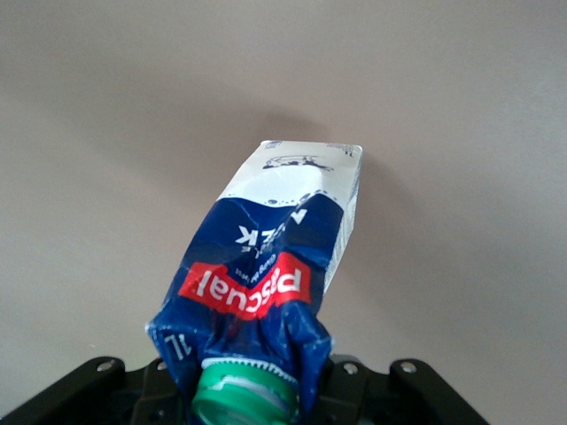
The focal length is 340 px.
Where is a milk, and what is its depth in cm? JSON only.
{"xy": [277, 257], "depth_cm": 12.1}
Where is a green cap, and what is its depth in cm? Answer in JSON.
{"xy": [244, 398], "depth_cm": 9.1}
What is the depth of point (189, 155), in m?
0.327
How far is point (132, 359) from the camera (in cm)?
47.9
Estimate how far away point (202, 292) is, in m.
0.111
